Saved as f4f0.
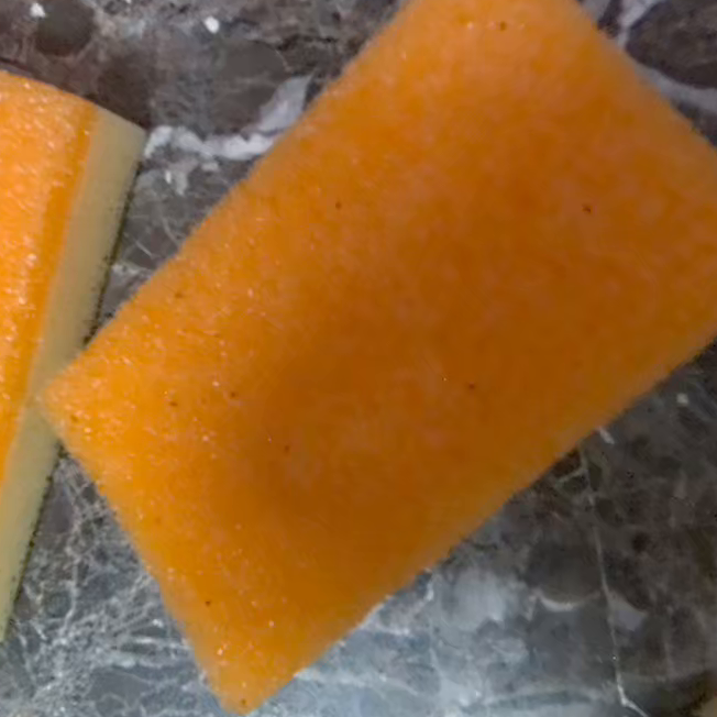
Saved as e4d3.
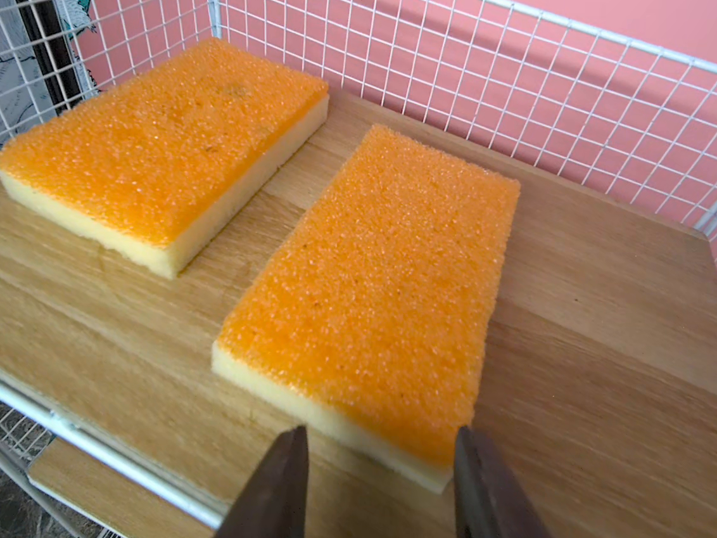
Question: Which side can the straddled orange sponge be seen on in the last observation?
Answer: Left

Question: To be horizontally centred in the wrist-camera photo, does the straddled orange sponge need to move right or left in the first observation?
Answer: Left

